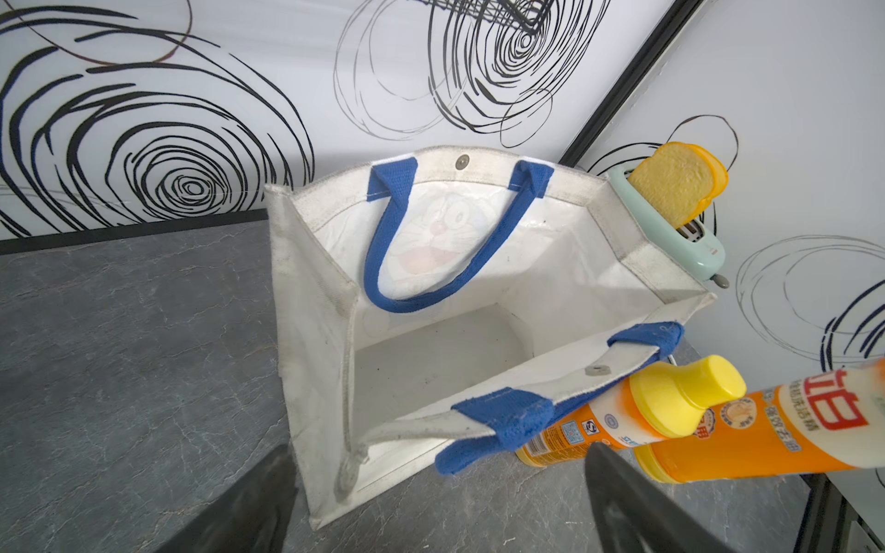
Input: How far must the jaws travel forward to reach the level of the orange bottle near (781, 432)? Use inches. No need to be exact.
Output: Around 3 in forward.
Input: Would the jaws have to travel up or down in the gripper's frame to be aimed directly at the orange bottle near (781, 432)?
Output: It's down.
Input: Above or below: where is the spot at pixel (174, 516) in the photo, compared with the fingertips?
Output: In the photo, the spot at pixel (174, 516) is below the fingertips.
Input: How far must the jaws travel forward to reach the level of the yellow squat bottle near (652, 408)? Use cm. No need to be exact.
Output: About 10 cm along the axis.
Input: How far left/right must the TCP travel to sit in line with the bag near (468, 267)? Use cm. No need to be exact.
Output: Should be 3 cm right.
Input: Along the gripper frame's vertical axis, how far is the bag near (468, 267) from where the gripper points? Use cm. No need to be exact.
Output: Go 7 cm down.
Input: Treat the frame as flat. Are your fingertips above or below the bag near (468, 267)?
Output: The fingertips appear below the bag near (468, 267) in the frame.
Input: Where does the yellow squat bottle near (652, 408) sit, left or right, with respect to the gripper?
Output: That's right.
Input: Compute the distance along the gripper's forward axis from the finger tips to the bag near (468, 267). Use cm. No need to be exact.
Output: Estimated 27 cm.
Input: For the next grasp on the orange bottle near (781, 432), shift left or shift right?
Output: Hmm, right.
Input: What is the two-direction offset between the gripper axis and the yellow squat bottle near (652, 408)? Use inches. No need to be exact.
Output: Shift 6 in right and 4 in down.
